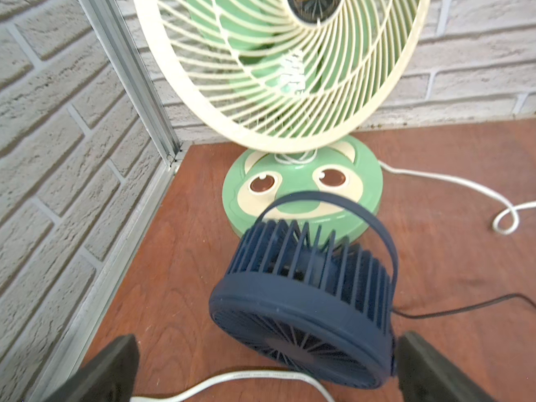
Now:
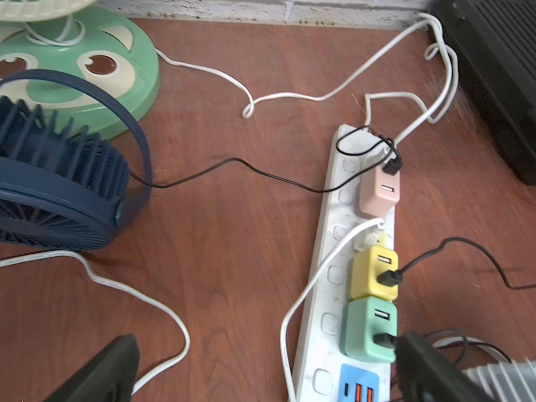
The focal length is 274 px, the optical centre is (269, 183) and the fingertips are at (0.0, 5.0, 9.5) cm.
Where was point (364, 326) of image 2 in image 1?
out of view
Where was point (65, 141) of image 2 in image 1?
[330, 257]
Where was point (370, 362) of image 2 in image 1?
out of view
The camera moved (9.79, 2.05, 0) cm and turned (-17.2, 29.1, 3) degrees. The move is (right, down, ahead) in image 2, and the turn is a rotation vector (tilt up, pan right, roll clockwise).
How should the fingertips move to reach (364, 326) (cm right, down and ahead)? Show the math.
Match in image 1: out of view, so can't triangulate
Depth by eye ~ 21.0 cm
Right of the camera ~ 7.2 cm
Down from the camera ~ 10.3 cm
Offset = (right, down, depth) - fingertips = (7.2, 10.3, 21.0) - (0.0, 5.0, 9.5) = (7.2, 5.3, 11.5) cm
Between the fingers? no
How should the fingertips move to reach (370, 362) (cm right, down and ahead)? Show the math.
Match in image 1: out of view, so can't triangulate
Depth by eye ~ 23.4 cm
Right of the camera ~ 8.7 cm
Down from the camera ~ 14.4 cm
Offset = (right, down, depth) - fingertips = (8.7, 14.4, 23.4) - (0.0, 5.0, 9.5) = (8.7, 9.4, 13.9) cm
Between the fingers? no
